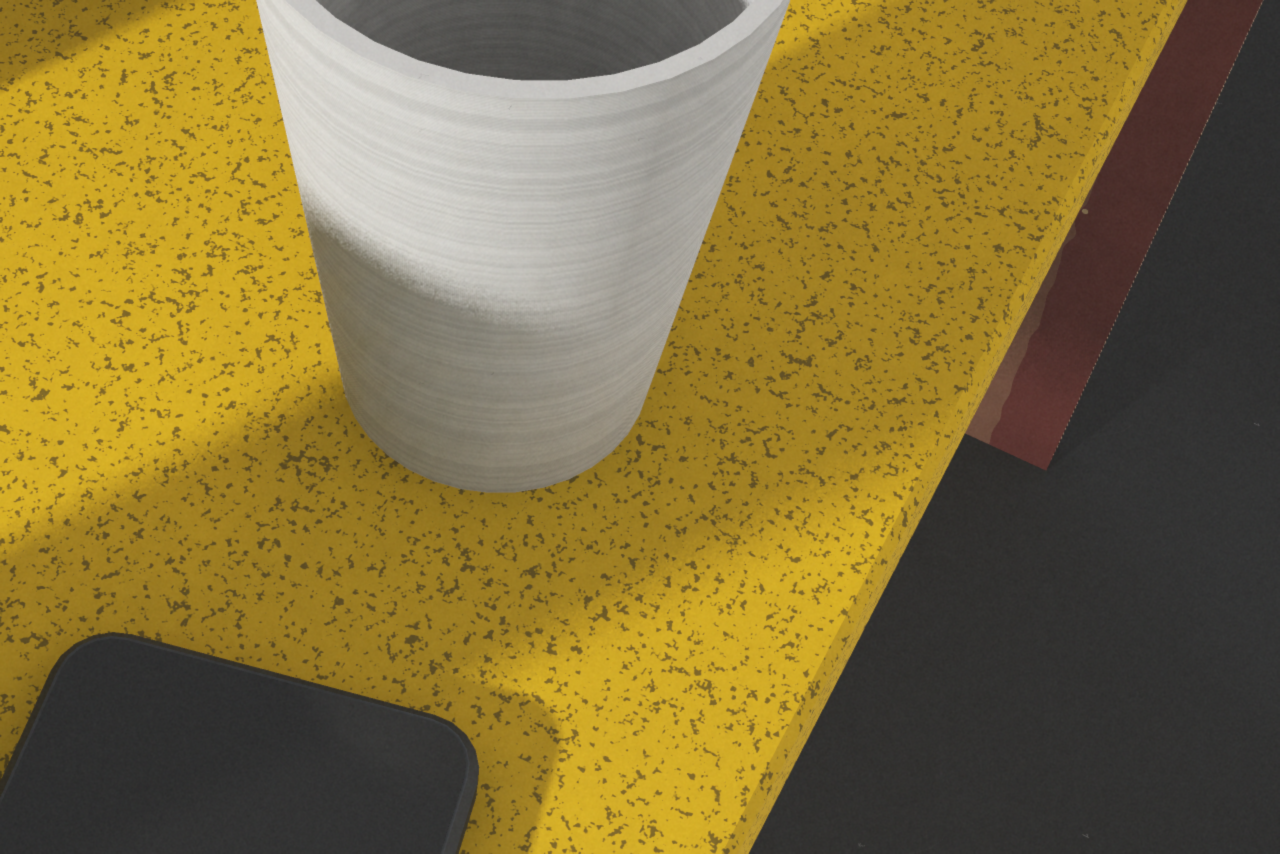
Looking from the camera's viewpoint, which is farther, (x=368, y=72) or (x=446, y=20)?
(x=446, y=20)

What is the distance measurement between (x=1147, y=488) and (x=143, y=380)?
99.8 cm

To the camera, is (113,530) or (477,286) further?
(113,530)

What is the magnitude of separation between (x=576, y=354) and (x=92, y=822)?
100mm

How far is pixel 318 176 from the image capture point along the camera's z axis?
30.6 cm

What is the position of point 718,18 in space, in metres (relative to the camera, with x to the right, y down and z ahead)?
(0.012, -0.062, 0.326)

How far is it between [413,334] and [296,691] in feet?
0.19

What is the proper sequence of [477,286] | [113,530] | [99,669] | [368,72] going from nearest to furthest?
[368,72], [477,286], [99,669], [113,530]

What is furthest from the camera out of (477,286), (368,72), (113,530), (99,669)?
(113,530)

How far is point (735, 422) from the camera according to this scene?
0.38 metres

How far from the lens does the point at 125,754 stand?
1.067 ft

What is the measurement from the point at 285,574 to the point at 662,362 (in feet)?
0.26

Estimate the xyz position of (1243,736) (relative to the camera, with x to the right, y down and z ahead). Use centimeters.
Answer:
(33.5, 17.2, 120.4)

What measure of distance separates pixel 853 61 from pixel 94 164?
0.15 meters

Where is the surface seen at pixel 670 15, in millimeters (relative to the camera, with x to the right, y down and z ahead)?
(5, -64, 339)

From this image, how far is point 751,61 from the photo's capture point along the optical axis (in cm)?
28.7

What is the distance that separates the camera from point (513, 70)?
1.185 feet

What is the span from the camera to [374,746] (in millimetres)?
330

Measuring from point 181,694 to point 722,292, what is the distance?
0.409ft

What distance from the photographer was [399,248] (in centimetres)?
30.6

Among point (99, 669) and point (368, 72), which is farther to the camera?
point (99, 669)

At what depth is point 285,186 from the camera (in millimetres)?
399

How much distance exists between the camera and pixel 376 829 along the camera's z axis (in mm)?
322
